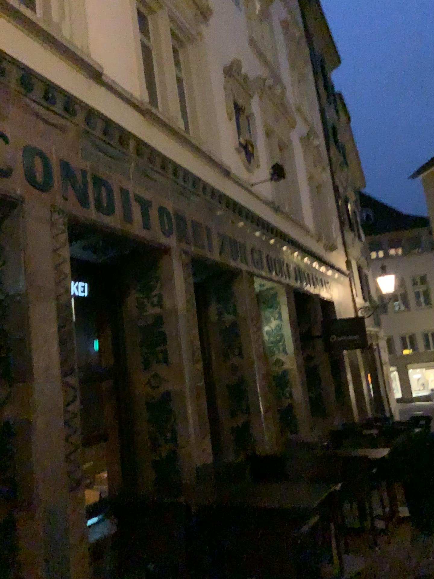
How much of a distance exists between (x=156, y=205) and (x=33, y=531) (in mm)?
2859

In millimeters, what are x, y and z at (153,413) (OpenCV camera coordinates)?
(-578, 1212, 4445)

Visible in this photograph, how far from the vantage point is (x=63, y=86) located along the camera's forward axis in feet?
12.0

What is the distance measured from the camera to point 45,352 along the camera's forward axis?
3008 millimetres

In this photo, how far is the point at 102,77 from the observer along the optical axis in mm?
4094

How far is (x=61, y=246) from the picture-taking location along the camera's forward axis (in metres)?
3.35

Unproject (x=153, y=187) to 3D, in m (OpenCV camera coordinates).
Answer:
(-0.59, -0.91, 4.57)

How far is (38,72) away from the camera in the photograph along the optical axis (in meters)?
3.44

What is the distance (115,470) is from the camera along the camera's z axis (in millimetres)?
4598

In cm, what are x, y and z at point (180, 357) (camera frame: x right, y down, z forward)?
(-33, 71, 456)

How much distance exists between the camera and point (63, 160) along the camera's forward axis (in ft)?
11.5

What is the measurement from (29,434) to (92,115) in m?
2.53

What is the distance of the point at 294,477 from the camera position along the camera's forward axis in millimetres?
4297

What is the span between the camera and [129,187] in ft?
13.9

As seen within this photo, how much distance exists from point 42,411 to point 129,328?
177 cm

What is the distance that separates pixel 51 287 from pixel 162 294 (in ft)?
4.99
